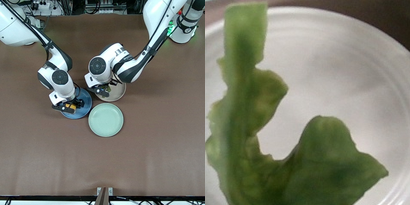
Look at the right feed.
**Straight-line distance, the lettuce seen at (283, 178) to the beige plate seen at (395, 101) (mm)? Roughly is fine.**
Approx. 113 mm.

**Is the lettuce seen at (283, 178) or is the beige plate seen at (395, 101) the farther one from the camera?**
The beige plate.

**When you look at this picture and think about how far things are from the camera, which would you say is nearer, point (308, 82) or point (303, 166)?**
Point (303, 166).

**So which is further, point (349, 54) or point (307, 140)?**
Point (349, 54).

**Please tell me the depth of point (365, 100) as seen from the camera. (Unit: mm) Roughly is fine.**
Approx. 211 mm.

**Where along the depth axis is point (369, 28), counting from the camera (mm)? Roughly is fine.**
Approx. 172 mm.

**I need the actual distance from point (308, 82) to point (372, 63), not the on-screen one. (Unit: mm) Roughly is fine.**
Approx. 41 mm.

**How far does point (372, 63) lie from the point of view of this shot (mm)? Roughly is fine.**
Approx. 197 mm.

